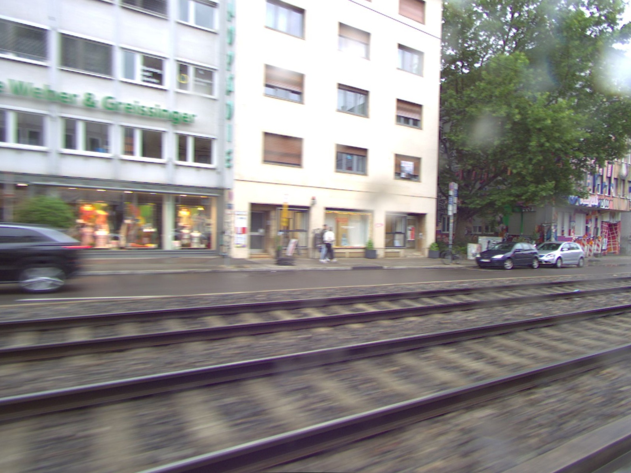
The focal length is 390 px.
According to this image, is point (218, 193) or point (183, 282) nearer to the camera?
point (183, 282)

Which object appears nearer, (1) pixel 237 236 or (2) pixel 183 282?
(2) pixel 183 282

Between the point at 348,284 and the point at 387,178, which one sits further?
the point at 387,178

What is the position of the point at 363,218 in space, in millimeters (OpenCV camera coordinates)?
(2918, -1029, 23624)

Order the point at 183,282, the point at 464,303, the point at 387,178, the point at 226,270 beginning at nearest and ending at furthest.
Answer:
the point at 464,303, the point at 183,282, the point at 226,270, the point at 387,178

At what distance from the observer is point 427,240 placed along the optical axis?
2570cm

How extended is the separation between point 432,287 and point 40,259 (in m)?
9.87

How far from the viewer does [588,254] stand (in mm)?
35566

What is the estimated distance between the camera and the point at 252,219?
2008cm

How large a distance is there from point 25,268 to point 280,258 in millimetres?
9794

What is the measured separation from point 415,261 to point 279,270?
29.6ft

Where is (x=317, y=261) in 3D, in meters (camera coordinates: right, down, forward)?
(0.07, 1.15, 18.60)

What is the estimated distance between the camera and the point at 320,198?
69.4 ft

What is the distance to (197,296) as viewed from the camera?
8202mm

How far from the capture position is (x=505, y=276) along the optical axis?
1385 cm

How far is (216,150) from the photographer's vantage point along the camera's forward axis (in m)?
19.6

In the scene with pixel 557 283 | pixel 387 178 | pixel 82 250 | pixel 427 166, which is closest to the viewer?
pixel 82 250

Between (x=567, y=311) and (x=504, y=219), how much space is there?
32513 mm

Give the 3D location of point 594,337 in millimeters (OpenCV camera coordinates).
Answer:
(4498, 1568, 6335)

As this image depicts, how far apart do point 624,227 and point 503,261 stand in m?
31.1

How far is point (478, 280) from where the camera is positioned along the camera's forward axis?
12.8m

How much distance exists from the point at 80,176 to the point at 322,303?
1364cm

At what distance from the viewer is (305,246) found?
69.1 feet
